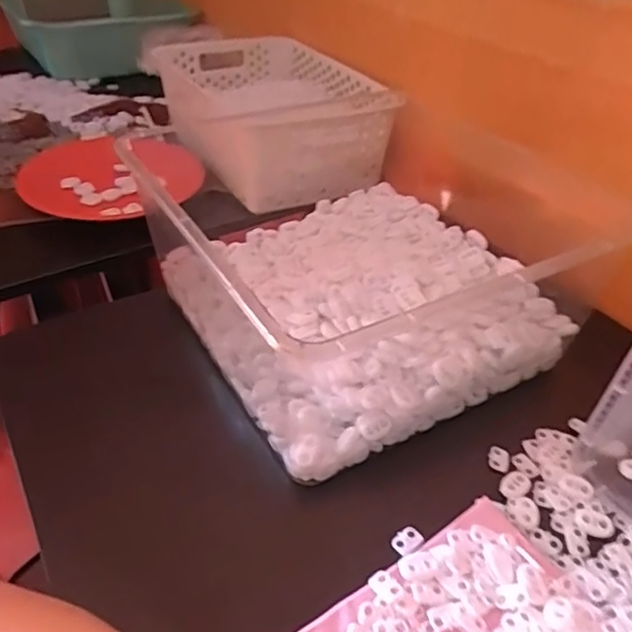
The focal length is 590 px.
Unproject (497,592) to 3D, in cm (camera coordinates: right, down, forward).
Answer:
(10.0, 15.3, 33.0)

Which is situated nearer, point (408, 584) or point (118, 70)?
point (408, 584)

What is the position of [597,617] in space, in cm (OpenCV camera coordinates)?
(15.1, 16.1, 32.0)

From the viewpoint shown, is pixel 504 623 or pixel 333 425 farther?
pixel 333 425

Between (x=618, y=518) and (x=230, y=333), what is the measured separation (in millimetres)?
292

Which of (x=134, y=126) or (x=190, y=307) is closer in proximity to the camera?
(x=190, y=307)

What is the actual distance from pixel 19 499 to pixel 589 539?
129.0 centimetres

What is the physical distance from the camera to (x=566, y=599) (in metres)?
0.33

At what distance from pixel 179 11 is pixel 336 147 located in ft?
1.56

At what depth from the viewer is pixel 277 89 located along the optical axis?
33.65 inches

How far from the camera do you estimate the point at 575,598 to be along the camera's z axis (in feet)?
1.08

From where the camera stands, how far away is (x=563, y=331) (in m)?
0.47

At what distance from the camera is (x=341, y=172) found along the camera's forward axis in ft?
2.22

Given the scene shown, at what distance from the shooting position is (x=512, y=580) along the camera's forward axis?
331 mm

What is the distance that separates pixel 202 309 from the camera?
477 mm

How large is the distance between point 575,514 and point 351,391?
6.31 inches

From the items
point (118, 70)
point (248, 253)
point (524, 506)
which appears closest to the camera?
point (524, 506)

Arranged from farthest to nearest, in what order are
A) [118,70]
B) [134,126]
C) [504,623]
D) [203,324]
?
[118,70]
[134,126]
[203,324]
[504,623]

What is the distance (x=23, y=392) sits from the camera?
1.578 feet

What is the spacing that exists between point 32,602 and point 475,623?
0.737ft

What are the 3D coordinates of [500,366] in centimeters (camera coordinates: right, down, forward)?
(13.4, 3.6, 43.0)

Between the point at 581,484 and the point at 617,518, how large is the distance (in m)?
0.03

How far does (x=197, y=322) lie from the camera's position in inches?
18.56
